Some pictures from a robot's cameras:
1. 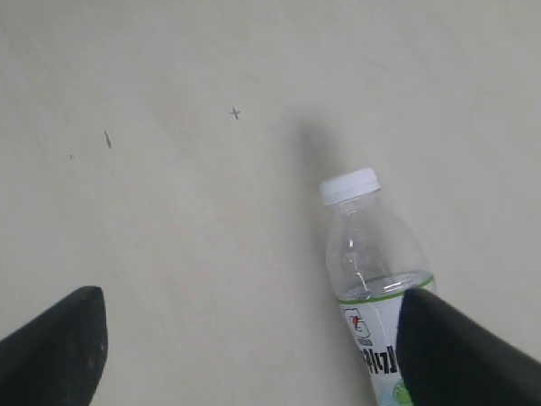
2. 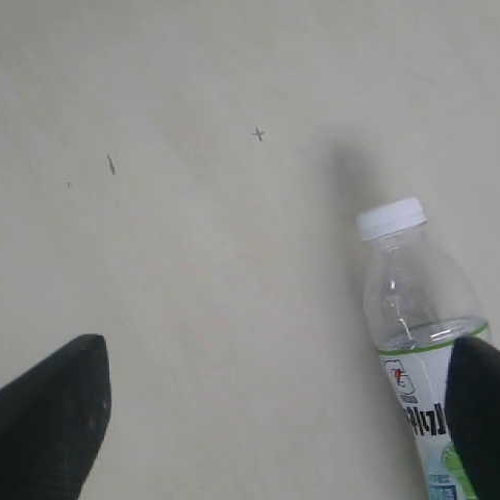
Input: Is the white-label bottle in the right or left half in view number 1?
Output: right
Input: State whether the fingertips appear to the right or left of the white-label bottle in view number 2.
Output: left
